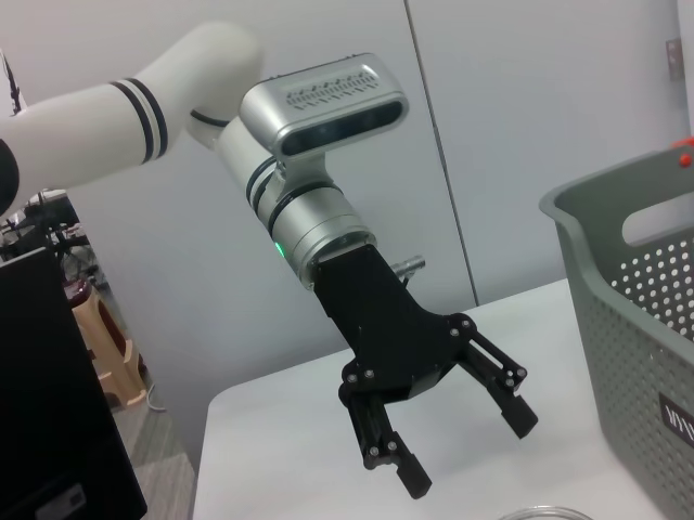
| closest to lens, the surface at 45,92 or the surface at 557,463 | the surface at 557,463 |
| the surface at 36,69 → the surface at 85,475 length | 0.418 metres |
| the surface at 478,468-the surface at 488,301 closer to camera | the surface at 478,468 |
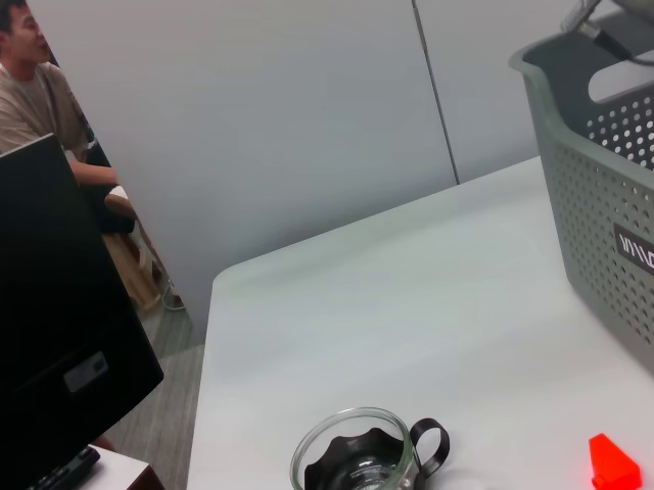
| closest to lens, the surface at 516,95 or the surface at 581,49 | the surface at 581,49 |
| the surface at 356,310 → the surface at 204,57 length | 0.337 metres |
| the surface at 204,57-the surface at 356,310 closer to camera | the surface at 356,310 |
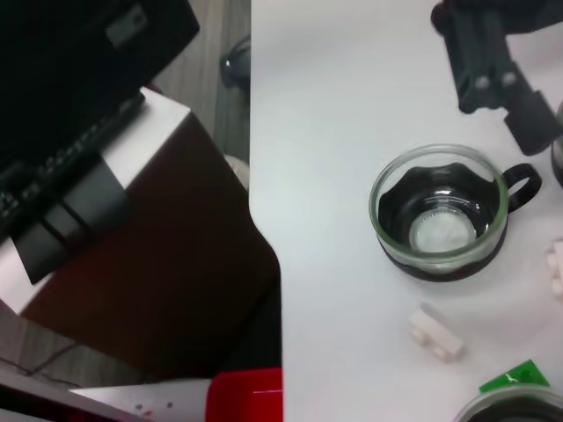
| closest to lens, the surface at 459,259 or the surface at 342,258 | the surface at 459,259 |
| the surface at 285,374 → the surface at 346,365 length | 0.039 metres |
| the surface at 287,13-the surface at 285,374 closer to camera | the surface at 285,374 |
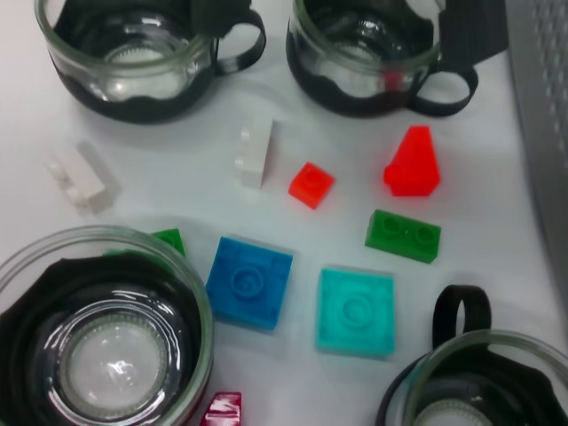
| closest to lens, the surface at 540,196 or the surface at 60,309 | the surface at 60,309 |
| the surface at 20,80 → the surface at 378,154 length | 0.178 metres |
| the surface at 177,278-the surface at 378,154 closer to camera | the surface at 177,278 |
